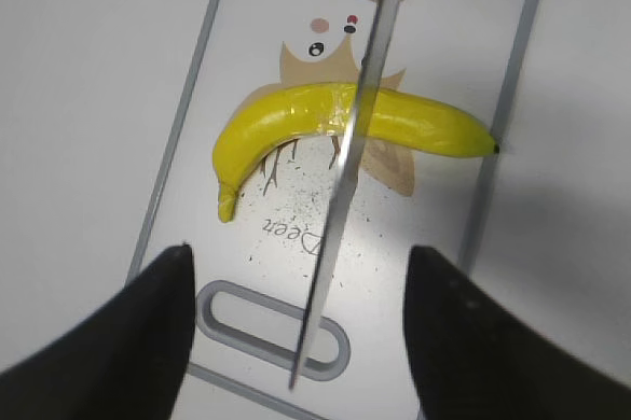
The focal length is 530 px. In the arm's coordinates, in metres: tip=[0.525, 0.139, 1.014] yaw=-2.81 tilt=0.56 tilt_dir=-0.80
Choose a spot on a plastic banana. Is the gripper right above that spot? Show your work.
Plastic banana: at (411, 121)
Spot straight below the gripper: (386, 245)
Gap right in the image ≈ 0.019 m
Gap up in the image ≈ 0.076 m
Image right, in the arm's axes = (cos(yaw), sin(yaw)) = (cos(-2.81), sin(-2.81)) = (-0.946, -0.326)
Image up, in the arm's axes = (-sin(yaw), cos(yaw)) = (0.326, -0.946)
Move = gap right * image right + gap up * image up = 0.019 * (-0.946, -0.326) + 0.076 * (0.326, -0.946) = (0.007, -0.078) m
Target = tip + move = (0.525, 0.139) + (0.007, -0.078) = (0.532, 0.061) m
Length of the move = sqrt(0.007^2 + (-0.078)^2) = 0.078 m
Lined up (within 0.02 m)? 0.078 >= 0.02, so no
